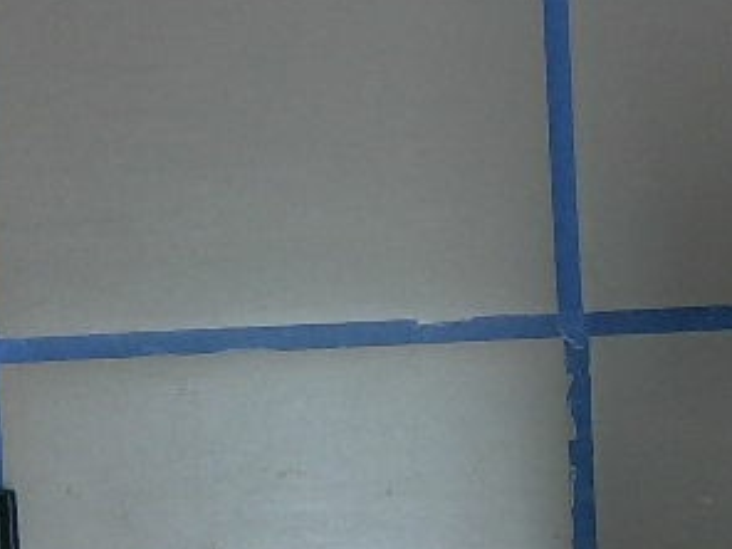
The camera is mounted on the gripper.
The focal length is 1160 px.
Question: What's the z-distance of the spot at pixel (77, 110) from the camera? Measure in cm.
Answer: approx. 48.0 centimetres

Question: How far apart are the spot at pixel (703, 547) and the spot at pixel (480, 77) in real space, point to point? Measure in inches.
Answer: approx. 8.2 inches

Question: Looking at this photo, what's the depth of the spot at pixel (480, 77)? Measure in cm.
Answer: approx. 45.4 centimetres

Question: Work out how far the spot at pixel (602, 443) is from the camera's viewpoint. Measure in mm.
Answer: approx. 457 millimetres

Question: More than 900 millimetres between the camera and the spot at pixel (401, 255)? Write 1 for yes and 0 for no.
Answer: 0

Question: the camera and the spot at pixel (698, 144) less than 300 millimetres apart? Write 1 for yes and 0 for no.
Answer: 0

